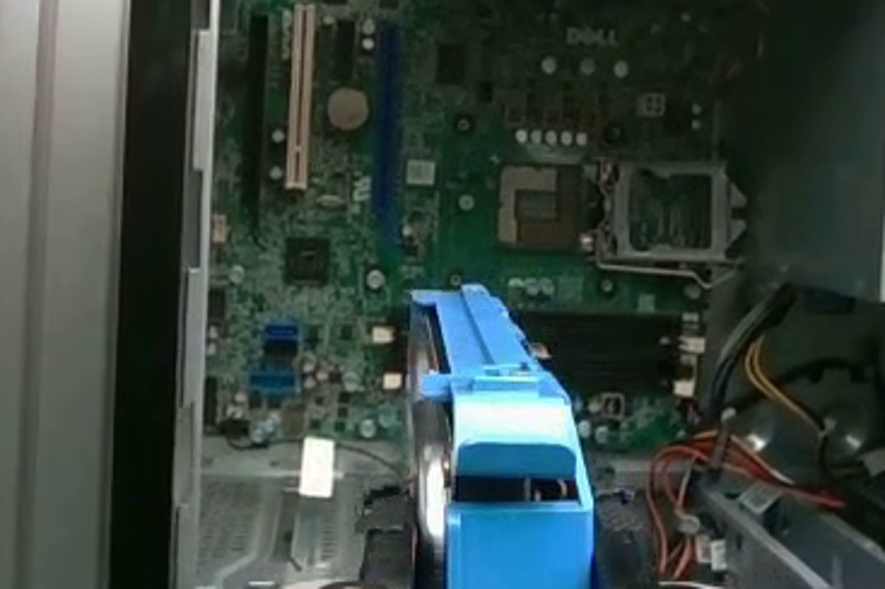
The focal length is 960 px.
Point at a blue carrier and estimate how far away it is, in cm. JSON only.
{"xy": [507, 525], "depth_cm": 13.8}
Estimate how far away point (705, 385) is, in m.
0.48
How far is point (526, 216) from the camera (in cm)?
46.7
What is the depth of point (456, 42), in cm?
46.4
